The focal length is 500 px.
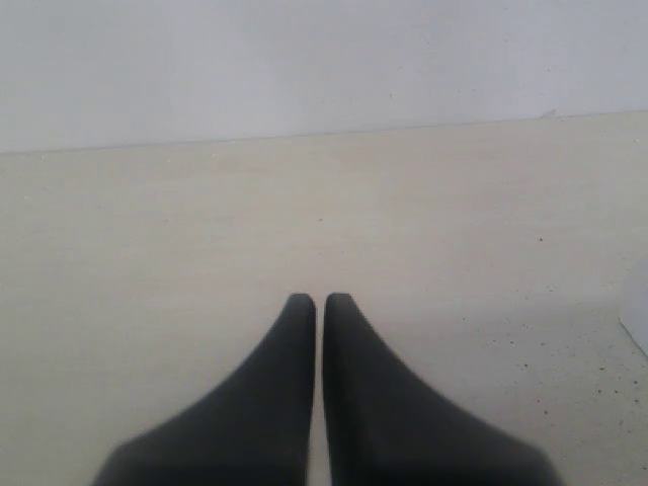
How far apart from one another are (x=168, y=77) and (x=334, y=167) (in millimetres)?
234

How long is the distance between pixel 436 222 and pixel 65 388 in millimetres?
344

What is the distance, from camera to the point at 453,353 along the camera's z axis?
352mm

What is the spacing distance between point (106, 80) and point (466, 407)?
54.5 centimetres

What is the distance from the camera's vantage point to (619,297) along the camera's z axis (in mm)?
395

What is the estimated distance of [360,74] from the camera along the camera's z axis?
0.641 meters

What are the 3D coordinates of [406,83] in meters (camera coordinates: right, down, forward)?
(0.111, -0.180, 0.655)

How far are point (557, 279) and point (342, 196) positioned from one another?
0.226 meters

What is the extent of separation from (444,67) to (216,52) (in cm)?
29.0

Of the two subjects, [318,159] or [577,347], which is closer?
[577,347]

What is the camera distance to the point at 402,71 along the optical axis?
64.4 centimetres

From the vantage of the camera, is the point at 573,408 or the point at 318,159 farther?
the point at 318,159

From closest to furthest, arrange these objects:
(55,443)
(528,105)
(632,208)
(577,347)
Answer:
(55,443) < (577,347) < (632,208) < (528,105)

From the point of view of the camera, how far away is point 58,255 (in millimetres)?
471

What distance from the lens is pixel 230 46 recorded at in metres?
0.602

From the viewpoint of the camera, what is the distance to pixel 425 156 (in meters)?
0.619

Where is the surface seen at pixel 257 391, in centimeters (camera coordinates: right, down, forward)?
(-0.9, 2.5, 7.3)

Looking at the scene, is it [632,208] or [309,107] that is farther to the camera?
[309,107]

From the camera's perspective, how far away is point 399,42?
621 millimetres

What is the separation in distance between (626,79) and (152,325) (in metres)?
0.677

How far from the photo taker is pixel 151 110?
643mm

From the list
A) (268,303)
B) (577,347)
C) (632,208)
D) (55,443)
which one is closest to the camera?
(55,443)

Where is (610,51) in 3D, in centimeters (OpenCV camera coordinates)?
(37.6, -22.1, 65.7)
